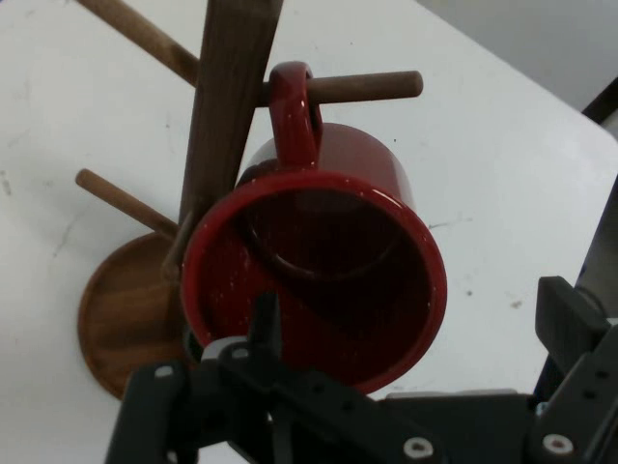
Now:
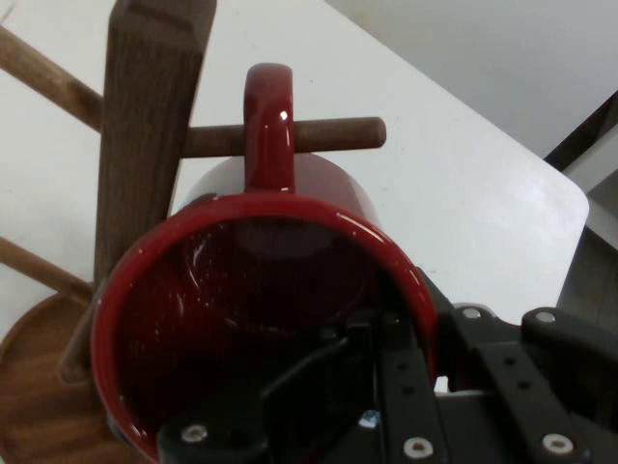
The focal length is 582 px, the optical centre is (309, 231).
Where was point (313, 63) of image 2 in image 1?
[354, 25]
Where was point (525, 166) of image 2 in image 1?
[561, 121]
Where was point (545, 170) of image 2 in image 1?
[581, 124]
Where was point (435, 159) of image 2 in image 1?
[472, 115]
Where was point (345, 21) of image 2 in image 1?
out of view
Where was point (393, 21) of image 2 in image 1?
out of view
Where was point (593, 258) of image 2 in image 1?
out of view
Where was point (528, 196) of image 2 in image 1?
[563, 150]
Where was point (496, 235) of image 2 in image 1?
[531, 187]
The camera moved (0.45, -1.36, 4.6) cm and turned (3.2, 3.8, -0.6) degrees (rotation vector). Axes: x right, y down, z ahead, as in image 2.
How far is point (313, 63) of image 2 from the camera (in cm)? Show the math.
Match in image 1: (354, 25)
Lens distortion: small
Corrected for the turn = (354, 25) rotated by (-3.2, -3.8, 0.6) degrees = (317, 62)
Disparity in x = 317 - 313 = 4 px, too small to triangulate
Depth ≈ 62.8 cm
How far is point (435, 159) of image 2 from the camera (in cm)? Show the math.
Match in image 1: (472, 115)
Lens distortion: small
Corrected for the turn = (472, 115) rotated by (-3.2, -3.8, 0.6) degrees = (431, 152)
Disparity in y = 152 - 159 = -7 px, too small to triangulate
Depth ≈ 62.0 cm
